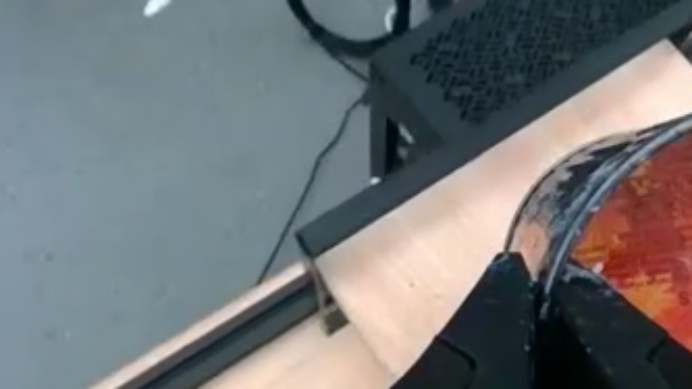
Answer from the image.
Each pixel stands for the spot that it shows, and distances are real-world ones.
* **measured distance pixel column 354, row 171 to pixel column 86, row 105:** 21.8in
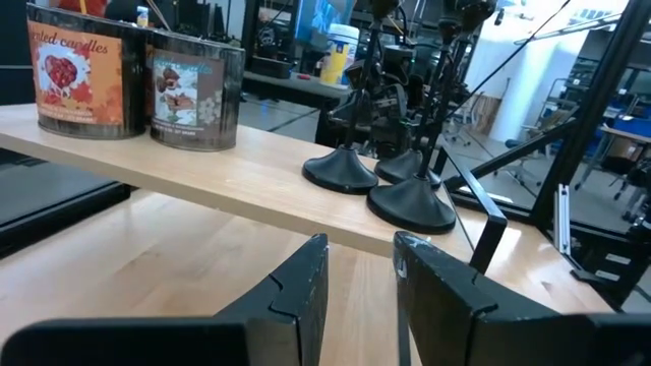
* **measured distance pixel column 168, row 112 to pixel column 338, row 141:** 33.7in
